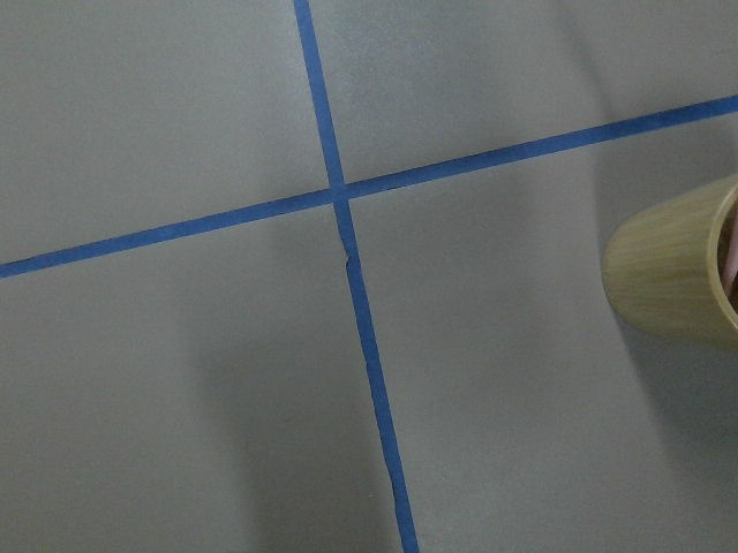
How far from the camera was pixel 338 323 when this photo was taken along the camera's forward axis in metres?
0.349

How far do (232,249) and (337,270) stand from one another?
0.238 ft

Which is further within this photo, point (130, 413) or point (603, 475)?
point (130, 413)

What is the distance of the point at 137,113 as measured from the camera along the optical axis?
36.6 cm

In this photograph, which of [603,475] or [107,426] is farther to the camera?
[107,426]

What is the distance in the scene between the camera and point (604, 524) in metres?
0.330

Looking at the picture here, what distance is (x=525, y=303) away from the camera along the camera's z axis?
1.107 ft

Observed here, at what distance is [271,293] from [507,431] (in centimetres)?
17.6

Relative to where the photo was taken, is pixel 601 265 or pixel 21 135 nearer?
pixel 601 265

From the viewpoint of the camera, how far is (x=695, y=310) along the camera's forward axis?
22.8 centimetres

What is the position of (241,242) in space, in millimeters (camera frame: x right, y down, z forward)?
(-86, -22, 357)

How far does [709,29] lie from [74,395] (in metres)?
0.479

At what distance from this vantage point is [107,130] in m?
0.368

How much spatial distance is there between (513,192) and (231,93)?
199 millimetres

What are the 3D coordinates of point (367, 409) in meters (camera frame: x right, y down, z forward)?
(-0.002, 0.088, 0.347)

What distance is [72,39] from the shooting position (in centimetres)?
37.2

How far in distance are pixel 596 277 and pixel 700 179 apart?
87mm

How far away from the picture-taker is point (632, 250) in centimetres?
28.6

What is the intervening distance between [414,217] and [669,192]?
15.8 centimetres

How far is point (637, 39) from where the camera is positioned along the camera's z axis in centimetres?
33.3

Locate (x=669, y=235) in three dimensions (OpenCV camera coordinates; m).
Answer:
(0.138, -0.018, 0.245)
